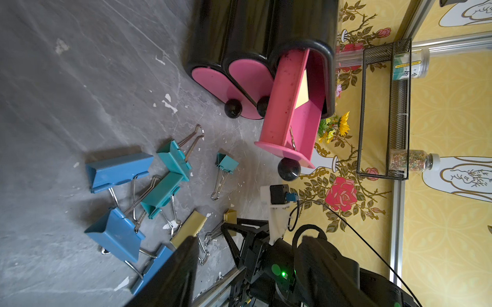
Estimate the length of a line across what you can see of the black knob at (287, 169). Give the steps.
Real size ~ 2.9 cm
Opposite edges: (277, 167), (300, 173)
Size in pixels = sqrt((300 - 277)**2 + (173 - 167)**2) = 24 px
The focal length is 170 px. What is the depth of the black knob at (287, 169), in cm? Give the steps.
Depth = focal length * real size / size in pixels = 170 * 2.9 / 24 = 20.5 cm
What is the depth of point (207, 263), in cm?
31.3
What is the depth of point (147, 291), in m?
0.06
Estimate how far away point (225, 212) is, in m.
0.35
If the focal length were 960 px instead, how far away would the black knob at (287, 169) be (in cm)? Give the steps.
Depth = focal length * real size / size in pixels = 960 * 2.9 / 24 = 116.0 cm
